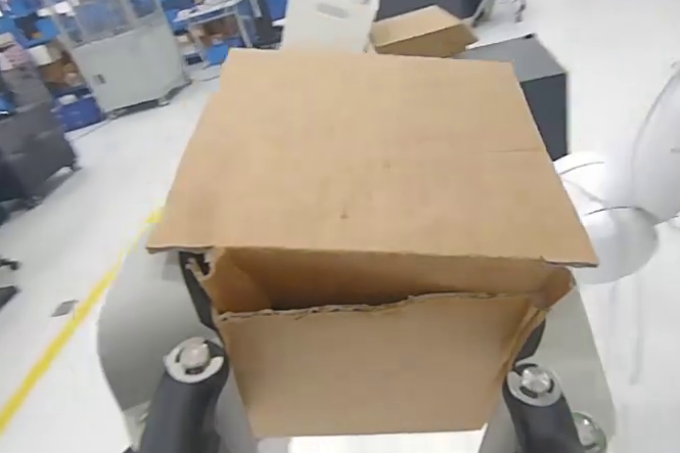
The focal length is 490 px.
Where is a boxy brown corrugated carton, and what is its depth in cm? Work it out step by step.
Pixel: (386, 223)
Edge pixels: (148, 243), (590, 243)
Size in the image = 590 − 148 = 442 px
Physical size ≈ 8.4 cm
Depth = focal length × physical size ÷ size in the image = 490 × 8.4 ÷ 442 = 9.3 cm
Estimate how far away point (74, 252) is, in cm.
320.8
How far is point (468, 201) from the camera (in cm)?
10.0
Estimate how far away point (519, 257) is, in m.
0.089
